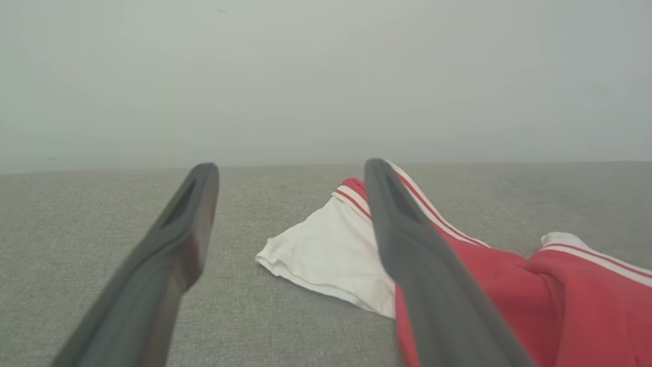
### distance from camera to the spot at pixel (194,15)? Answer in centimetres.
The distance between the lens and the spot at pixel (194,15) is 48.1 cm.

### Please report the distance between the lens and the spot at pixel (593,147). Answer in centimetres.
Seen from the camera, the spot at pixel (593,147) lies at a depth of 73.5 cm.

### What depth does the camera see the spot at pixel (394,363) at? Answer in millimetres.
Relative to the camera, the spot at pixel (394,363) sits at a depth of 240 mm.

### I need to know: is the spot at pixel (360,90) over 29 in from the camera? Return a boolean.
false

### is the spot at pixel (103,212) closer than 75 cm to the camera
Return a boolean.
true

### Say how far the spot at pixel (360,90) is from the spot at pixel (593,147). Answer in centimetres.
The Euclidean distance from the spot at pixel (360,90) to the spot at pixel (593,147) measures 49.9 cm.

